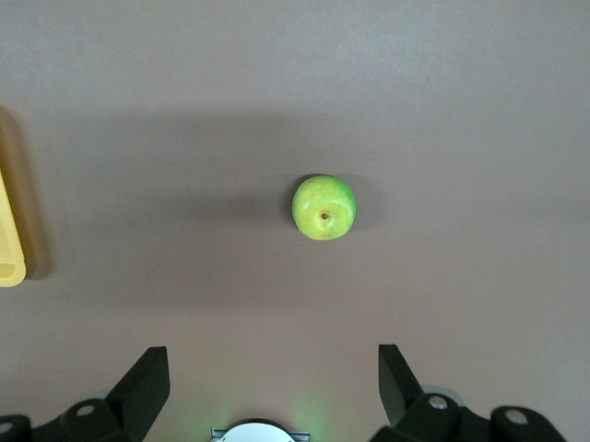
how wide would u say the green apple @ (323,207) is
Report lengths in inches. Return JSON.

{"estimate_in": 3.1}

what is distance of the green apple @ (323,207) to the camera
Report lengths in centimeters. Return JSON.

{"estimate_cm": 43.3}

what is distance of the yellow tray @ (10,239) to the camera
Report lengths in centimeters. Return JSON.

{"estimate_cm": 50.0}

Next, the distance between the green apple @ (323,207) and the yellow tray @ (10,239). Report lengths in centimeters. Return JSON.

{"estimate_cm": 44.4}

